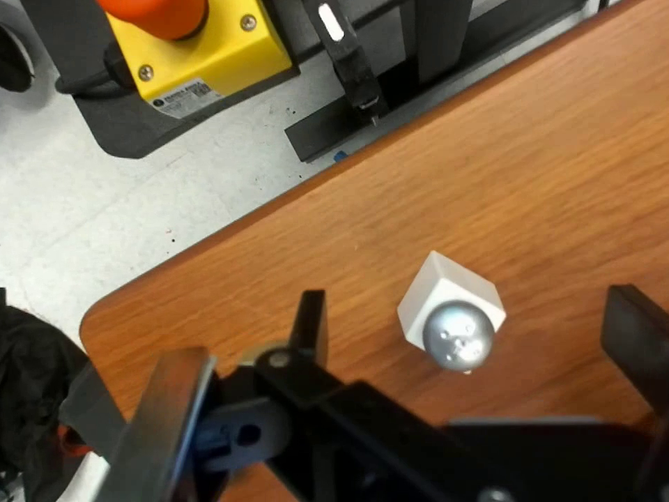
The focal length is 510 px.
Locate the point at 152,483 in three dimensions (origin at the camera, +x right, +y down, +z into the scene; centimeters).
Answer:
(-2.8, 3.6, 8.2)

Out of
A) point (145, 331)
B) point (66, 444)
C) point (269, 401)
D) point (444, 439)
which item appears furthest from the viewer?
point (66, 444)

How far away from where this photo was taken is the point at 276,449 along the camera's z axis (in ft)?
0.381

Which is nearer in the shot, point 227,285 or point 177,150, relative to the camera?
point 227,285

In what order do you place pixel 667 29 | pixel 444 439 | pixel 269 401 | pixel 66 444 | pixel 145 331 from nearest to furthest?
pixel 444 439
pixel 269 401
pixel 667 29
pixel 145 331
pixel 66 444

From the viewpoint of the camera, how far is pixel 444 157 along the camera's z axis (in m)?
0.259

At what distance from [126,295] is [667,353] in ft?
0.870

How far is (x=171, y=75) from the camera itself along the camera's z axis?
0.271 metres

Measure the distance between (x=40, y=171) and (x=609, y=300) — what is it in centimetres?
123.7

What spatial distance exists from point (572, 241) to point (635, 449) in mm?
184

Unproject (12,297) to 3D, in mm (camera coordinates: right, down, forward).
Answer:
(-700, 102, 1187)

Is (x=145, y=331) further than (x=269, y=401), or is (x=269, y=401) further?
(x=145, y=331)

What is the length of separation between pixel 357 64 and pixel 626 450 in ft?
0.911

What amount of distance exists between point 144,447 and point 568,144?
0.233m

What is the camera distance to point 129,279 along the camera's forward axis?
114.3 cm

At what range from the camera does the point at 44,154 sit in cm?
114.5

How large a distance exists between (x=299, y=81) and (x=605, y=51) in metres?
0.866

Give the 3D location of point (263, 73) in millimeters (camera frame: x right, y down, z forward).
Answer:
(-39, -99, 291)

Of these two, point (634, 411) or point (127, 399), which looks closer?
point (634, 411)

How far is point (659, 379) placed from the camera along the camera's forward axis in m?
0.126

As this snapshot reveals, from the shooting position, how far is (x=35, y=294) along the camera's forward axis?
1178 millimetres

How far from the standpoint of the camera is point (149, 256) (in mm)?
1134

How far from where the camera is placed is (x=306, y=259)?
27.7cm
